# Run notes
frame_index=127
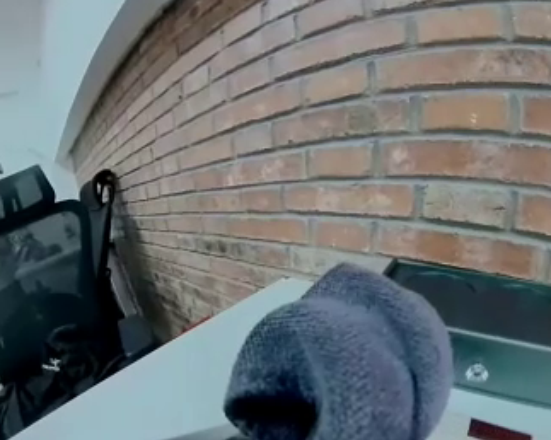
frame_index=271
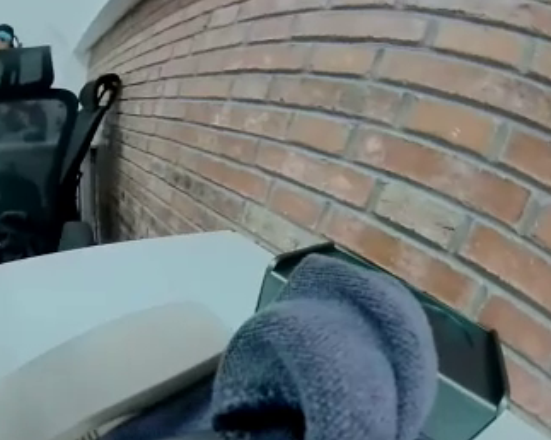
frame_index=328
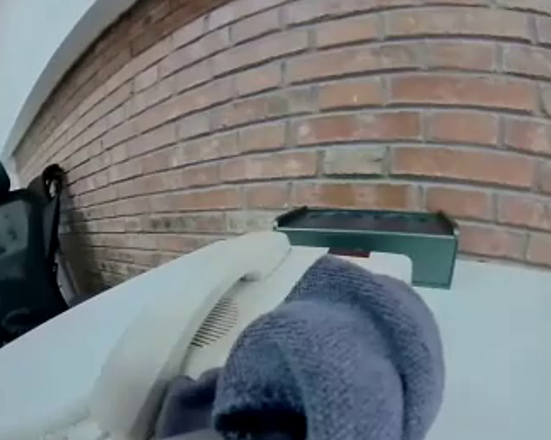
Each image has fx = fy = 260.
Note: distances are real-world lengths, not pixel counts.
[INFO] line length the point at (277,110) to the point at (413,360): 52.1 cm
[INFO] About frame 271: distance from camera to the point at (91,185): 153.4 cm
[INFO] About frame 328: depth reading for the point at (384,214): 42.1 cm
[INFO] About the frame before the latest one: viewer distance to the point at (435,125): 28.8 cm
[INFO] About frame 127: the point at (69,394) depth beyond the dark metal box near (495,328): 40.1 cm
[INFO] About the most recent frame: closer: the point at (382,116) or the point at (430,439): the point at (430,439)
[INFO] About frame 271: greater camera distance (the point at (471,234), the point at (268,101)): the point at (268,101)
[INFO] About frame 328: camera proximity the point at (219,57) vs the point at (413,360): the point at (413,360)
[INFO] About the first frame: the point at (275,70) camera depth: 45.8 cm
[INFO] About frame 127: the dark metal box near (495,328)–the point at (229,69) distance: 61.9 cm
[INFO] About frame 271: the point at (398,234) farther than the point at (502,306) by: 9.4 cm
